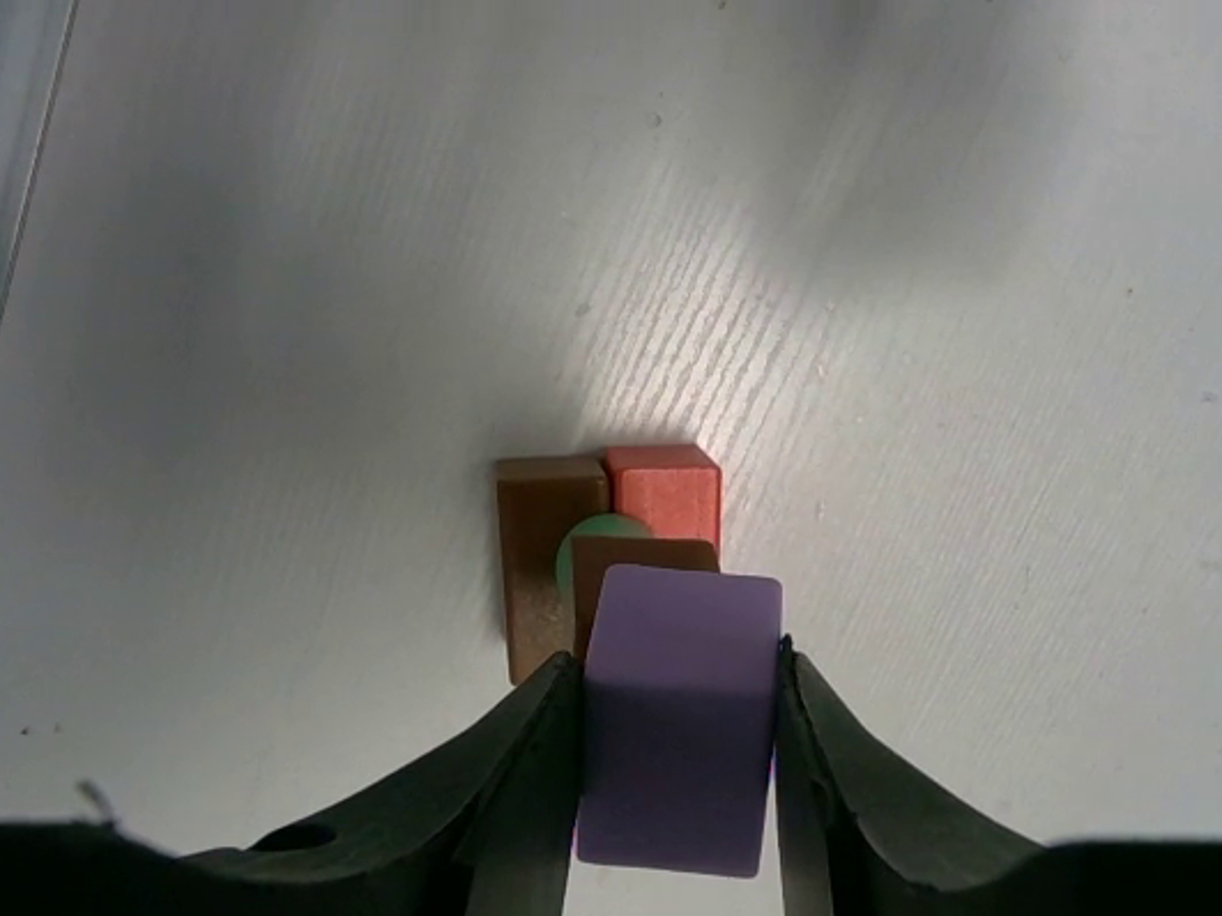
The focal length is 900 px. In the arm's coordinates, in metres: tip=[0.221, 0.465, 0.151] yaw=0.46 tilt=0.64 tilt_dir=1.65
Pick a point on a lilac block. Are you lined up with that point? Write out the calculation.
Lilac block: at (684, 643)
Going straight down, the gripper lands at: (680, 666)
Error right in the image ≈ 0.000 m
Error up in the image ≈ 0.006 m
Image right, in the arm's axes = (cos(yaw), sin(yaw)) = (cos(0.46), sin(0.46)) = (0.896, 0.444)
Image up, in the arm's axes = (-sin(yaw), cos(yaw)) = (-0.444, 0.896)
Move = error right × image right + error up × image up = 0.000 × (0.896, 0.444) + 0.006 × (-0.444, 0.896) = (-0.003, 0.005) m
Target = tip + move = (0.221, 0.465) + (-0.003, 0.005) = (0.218, 0.470) m
Length of the move = √((-0.003)² + 0.005²) = 0.006 m
Lined up (within 0.02 m)? 0.006 < 0.02, so yes
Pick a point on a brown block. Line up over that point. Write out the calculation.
Brown block: at (546, 493)
Going straight down, the gripper lands at: (680, 666)
Error right in the image ≈ -0.013 m
Error up in the image ≈ 0.006 m
Image right, in the arm's axes = (cos(yaw), sin(yaw)) = (cos(0.46), sin(0.46)) = (0.896, 0.444)
Image up, in the arm's axes = (-sin(yaw), cos(yaw)) = (-0.444, 0.896)
Move = error right × image right + error up × image up = -0.013 × (0.896, 0.444) + 0.006 × (-0.444, 0.896) = (-0.014, 0.000) m
Target = tip + move = (0.221, 0.465) + (-0.014, 0.000) = (0.207, 0.465) m
Length of the move = √((-0.014)² + 0.000²) = 0.014 m
Lined up to begin with (within 0.02 m)? 0.014 < 0.02, so yes
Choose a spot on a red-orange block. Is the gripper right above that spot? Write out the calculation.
Red-orange block: at (663, 484)
Going straight down, the gripper lands at: (680, 666)
Error right in the image ≈ 0.019 m
Error up in the image ≈ 0.007 m
Image right, in the arm's axes = (cos(yaw), sin(yaw)) = (cos(0.46), sin(0.46)) = (0.896, 0.444)
Image up, in the arm's axes = (-sin(yaw), cos(yaw)) = (-0.444, 0.896)
Move = error right × image right + error up × image up = 0.019 × (0.896, 0.444) + 0.007 × (-0.444, 0.896) = (0.014, 0.015) m
Target = tip + move = (0.221, 0.465) + (0.014, 0.015) = (0.235, 0.480) m
Length of the move = √(0.014² + 0.015²) = 0.021 m
Lined up (within 0.02 m)? 0.021 ≥ 0.02, so no
